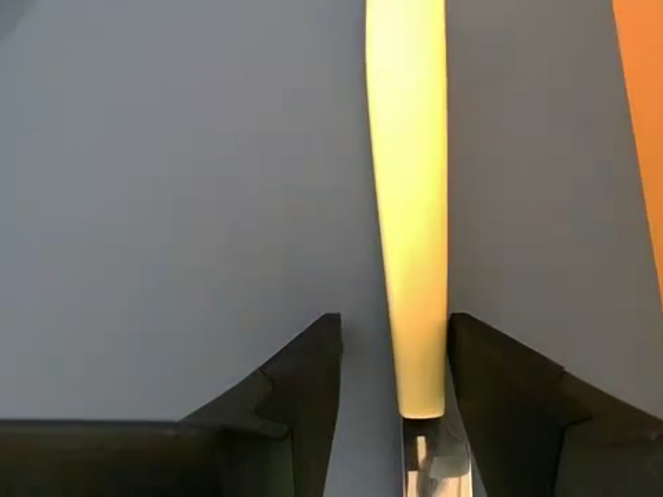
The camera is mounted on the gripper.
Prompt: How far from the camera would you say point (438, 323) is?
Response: 98 millimeters.

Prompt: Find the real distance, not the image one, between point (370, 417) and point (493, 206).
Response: 56 millimeters.

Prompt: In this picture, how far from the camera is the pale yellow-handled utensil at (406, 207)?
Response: 96 millimeters.

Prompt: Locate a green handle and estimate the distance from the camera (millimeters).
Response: There isn't a green handle in this view.

